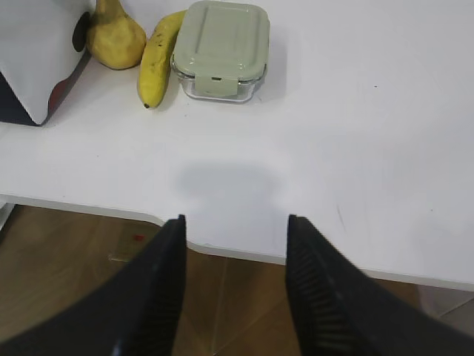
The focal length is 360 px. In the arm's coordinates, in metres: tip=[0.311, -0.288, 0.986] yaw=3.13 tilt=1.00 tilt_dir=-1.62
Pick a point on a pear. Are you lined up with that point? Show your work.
Pear: at (115, 36)
Spot straight below the gripper: (215, 334)
Error right in the picture ≈ -0.121 m
Error up in the picture ≈ 0.308 m
Picture right, in the arm's axes = (cos(yaw), sin(yaw)) = (cos(3.13), sin(3.13)) = (-1.000, 0.012)
Picture up, in the arm's axes = (-sin(yaw), cos(yaw)) = (-0.012, -1.000)
Move = error right × picture right + error up × picture up = -0.121 × (-1.000, 0.012) + 0.308 × (-0.012, -1.000) = (0.117, -0.309) m
New position = tip + move = (0.311, -0.288) + (0.117, -0.309) = (0.428, -0.597) m
Distance to move = √(0.117² + (-0.309)²) = 0.330 m
Lined up (within 0.02 m)? 0.330 ≥ 0.02, so no
